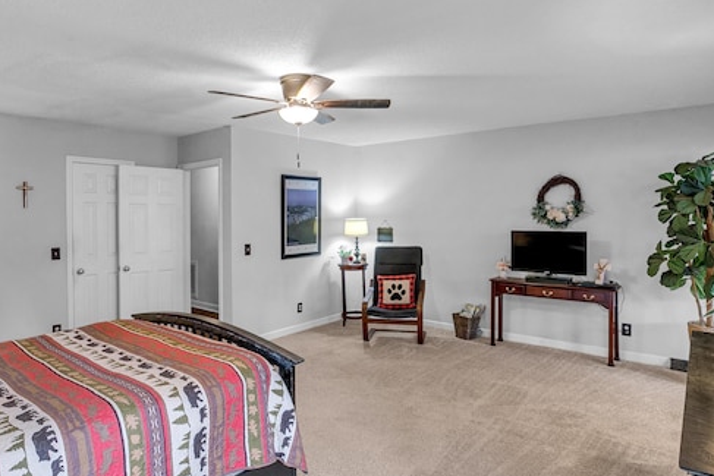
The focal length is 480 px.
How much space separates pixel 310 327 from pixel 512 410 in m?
2.84

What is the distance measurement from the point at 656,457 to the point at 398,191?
3.95m

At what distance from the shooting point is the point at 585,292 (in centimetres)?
462

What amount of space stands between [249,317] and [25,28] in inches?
135

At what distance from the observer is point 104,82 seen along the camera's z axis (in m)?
3.22

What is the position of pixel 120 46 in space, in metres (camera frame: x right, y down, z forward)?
(-1.34, -1.09, 2.57)

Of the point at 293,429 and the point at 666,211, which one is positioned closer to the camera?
the point at 293,429

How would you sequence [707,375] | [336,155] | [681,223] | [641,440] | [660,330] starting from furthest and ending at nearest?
[336,155] → [660,330] → [681,223] → [641,440] → [707,375]

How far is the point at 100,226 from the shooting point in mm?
4725

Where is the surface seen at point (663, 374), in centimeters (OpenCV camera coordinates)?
(263, 117, 441)

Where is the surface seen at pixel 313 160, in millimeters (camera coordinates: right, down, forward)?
(-554, -958, 5801)

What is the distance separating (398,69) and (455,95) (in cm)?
90

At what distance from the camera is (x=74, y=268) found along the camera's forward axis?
451cm

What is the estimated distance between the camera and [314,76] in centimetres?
308

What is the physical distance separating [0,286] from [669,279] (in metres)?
5.62

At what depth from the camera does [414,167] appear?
6.03 m

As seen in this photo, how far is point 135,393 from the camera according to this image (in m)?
1.78

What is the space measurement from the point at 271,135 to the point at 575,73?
10.2ft

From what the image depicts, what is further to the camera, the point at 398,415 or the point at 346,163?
the point at 346,163

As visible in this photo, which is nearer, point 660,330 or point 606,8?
point 606,8

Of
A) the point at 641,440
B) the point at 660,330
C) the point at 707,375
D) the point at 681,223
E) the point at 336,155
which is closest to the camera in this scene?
the point at 707,375

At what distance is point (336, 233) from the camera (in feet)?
20.6

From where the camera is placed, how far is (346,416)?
332cm
